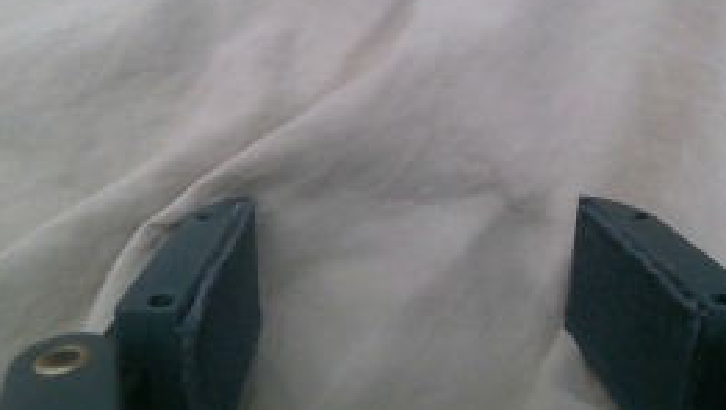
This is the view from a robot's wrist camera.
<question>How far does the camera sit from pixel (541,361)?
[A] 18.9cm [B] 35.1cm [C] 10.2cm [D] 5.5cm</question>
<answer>C</answer>
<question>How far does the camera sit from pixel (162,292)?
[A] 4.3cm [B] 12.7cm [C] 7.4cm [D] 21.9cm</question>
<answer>C</answer>
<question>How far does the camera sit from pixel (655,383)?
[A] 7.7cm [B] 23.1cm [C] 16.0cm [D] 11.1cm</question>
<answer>A</answer>
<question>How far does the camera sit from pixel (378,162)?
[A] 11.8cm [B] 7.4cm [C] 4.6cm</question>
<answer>A</answer>
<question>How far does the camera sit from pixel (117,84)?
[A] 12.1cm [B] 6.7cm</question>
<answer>A</answer>
